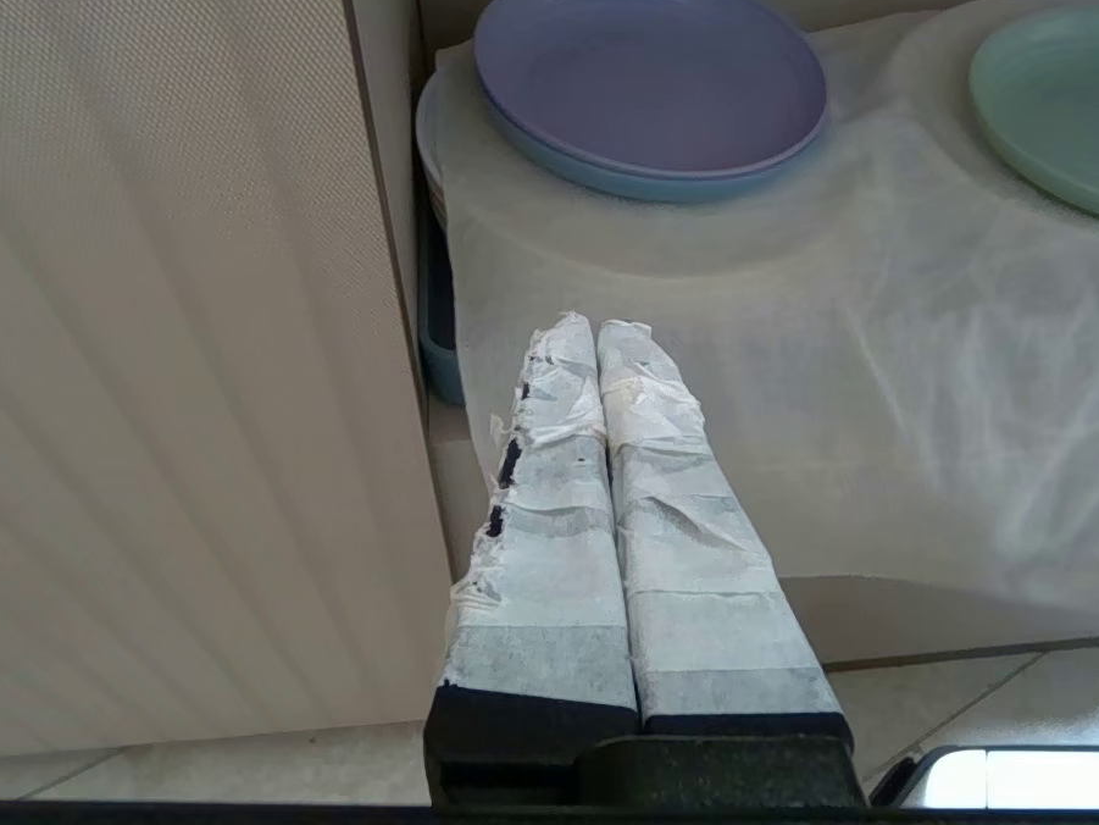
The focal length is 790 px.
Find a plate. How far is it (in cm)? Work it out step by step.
Pixel: (649, 70)
Endpoints: (474, 43), (826, 99)
Size in the image = √((826 - 474)² + (99 - 43)²) = 356 px
Real size ≈ 19.2 cm
Depth = focal length × real size / size in the image = 790 × 19.2 / 356 = 42.6 cm
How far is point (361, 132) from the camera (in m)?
0.221
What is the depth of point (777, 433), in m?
0.382
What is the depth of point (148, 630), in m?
0.478
